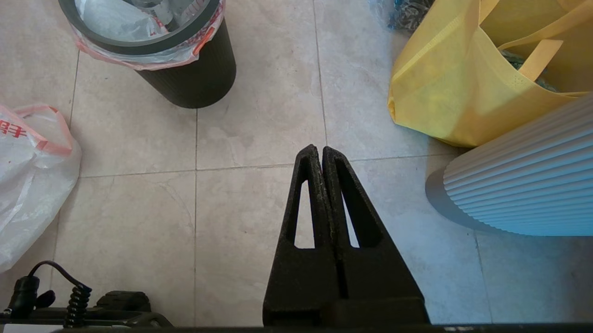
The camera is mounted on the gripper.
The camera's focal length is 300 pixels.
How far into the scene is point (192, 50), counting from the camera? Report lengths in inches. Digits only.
18.8
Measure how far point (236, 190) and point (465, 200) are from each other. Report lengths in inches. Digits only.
18.2
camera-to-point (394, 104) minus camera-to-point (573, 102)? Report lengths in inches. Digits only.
13.8
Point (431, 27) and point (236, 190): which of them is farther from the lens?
point (236, 190)
